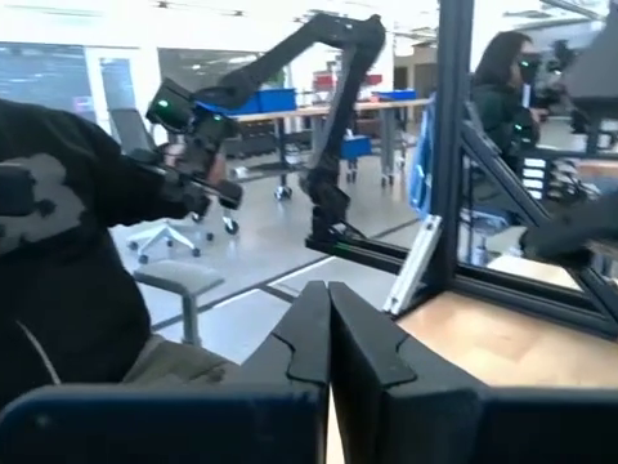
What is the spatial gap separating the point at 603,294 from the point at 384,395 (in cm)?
52.0

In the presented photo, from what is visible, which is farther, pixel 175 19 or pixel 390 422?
pixel 175 19

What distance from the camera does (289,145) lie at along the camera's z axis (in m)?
4.053

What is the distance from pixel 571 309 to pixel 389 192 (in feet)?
13.444

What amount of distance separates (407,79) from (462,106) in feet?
15.000

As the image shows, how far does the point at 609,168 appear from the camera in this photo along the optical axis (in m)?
1.488

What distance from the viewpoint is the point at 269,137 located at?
13.047 ft

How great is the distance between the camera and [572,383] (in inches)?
16.03

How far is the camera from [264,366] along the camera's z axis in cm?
6.4

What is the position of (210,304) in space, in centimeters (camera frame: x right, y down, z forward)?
(-57.0, 41.8, 238.9)

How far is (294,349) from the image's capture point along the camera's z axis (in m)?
0.069

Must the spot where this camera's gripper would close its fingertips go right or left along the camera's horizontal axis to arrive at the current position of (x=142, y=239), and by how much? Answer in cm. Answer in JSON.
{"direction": "left", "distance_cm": 129.2}

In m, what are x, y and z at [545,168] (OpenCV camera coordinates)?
(0.959, -0.260, 1.735)

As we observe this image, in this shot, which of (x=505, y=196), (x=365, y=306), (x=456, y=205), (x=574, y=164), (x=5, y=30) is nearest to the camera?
(x=365, y=306)

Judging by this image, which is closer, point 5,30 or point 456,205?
point 456,205

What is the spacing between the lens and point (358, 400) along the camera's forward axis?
77mm

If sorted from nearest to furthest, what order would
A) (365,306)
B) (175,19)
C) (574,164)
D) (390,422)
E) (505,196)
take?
(390,422)
(365,306)
(505,196)
(574,164)
(175,19)

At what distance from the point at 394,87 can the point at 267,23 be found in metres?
1.588

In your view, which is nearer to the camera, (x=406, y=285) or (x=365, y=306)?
(x=365, y=306)

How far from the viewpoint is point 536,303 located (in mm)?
528

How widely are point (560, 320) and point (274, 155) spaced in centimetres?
365.2

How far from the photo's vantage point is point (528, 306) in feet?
1.763

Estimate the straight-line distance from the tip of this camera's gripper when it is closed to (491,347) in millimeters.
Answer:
424

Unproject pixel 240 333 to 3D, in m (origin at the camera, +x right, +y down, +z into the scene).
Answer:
(-0.346, 0.503, 2.075)

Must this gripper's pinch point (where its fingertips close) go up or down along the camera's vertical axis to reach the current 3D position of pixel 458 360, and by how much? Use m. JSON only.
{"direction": "down", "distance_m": 0.118}

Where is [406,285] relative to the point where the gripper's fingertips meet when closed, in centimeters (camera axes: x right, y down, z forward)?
(12.2, 5.3, 45.1)

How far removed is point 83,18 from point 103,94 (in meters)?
0.714
